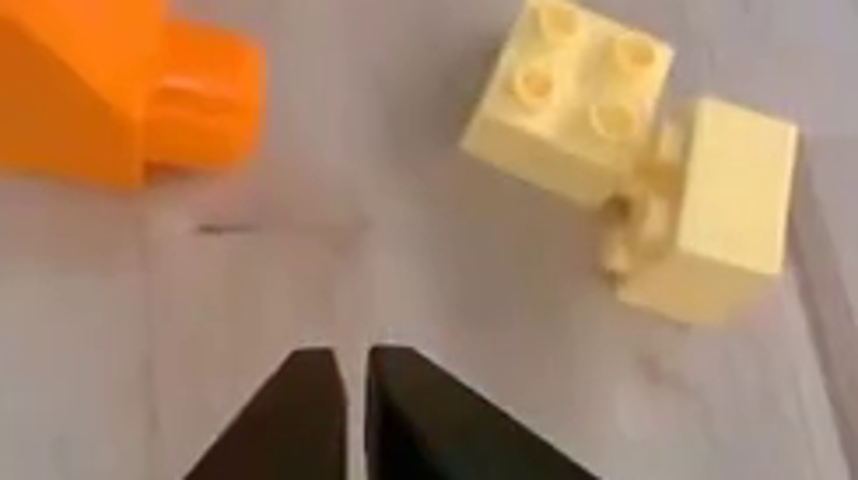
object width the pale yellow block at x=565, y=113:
3.1 cm
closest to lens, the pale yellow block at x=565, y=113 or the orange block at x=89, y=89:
the orange block
